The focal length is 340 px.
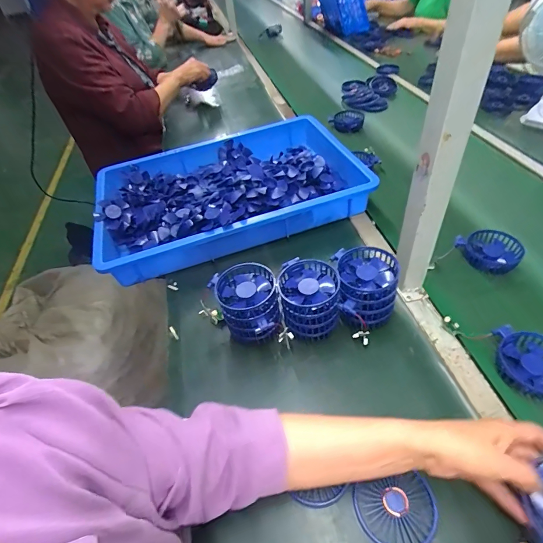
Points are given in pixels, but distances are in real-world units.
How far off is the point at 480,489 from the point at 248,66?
4.609 feet

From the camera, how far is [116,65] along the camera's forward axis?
1.006 meters

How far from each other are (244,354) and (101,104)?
980mm

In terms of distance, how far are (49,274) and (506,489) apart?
4.342 ft

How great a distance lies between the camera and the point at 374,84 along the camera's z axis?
1108 mm

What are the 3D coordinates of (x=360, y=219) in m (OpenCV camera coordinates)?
(0.193, -0.111, 0.741)

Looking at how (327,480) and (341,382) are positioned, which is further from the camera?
(341,382)

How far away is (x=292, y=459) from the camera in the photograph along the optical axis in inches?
14.06

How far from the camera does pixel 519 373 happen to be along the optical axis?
46.0 centimetres

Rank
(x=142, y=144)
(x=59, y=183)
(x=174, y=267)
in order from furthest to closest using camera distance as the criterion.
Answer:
(x=59, y=183) → (x=142, y=144) → (x=174, y=267)

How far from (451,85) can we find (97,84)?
1016 mm

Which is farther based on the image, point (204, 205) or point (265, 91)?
point (265, 91)

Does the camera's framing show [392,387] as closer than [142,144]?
Yes

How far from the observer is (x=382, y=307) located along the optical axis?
499 millimetres

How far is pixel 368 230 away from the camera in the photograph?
749 mm

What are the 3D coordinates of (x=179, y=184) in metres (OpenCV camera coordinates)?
(-0.217, -0.204, 0.810)

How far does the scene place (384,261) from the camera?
52.0 centimetres

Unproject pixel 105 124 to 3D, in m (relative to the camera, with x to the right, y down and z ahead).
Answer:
(-0.560, -0.497, 1.159)

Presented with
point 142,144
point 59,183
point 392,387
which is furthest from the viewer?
point 59,183

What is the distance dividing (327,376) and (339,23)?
1.602m

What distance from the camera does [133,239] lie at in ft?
2.307

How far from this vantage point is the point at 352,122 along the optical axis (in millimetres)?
952

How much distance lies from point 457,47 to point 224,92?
3.643 ft
